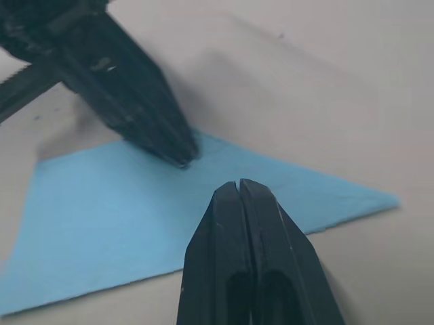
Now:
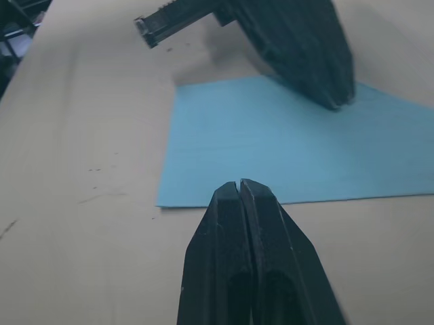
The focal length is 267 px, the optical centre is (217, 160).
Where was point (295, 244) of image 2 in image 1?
on the gripper
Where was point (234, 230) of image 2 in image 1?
on the gripper
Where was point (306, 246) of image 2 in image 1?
on the gripper
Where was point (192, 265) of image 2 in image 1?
on the gripper
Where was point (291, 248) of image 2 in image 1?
on the gripper
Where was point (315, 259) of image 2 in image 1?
on the gripper
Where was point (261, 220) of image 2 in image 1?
on the gripper
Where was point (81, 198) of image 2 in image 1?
out of view
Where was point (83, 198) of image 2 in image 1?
out of view
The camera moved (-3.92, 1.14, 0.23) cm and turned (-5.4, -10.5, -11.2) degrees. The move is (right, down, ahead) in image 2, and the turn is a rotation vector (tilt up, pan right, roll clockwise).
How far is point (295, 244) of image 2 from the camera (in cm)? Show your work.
Match in image 1: it moves with the camera, so can't triangulate
Depth by eye ≈ 6.5 cm
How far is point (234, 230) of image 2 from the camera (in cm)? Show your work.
Match in image 1: it moves with the camera, so can't triangulate
Depth by eye ≈ 6.7 cm
